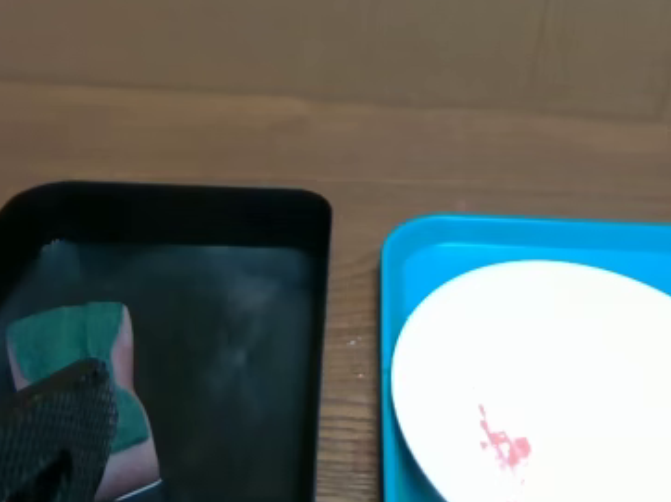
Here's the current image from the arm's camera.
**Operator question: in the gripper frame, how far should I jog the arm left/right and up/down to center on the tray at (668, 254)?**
18.0 cm to the right and 15.9 cm down

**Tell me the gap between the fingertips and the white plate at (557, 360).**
24.6 cm

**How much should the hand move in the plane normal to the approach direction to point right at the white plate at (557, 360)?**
7.9 cm to the right and 15.5 cm down

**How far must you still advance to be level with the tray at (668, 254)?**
28.2 cm

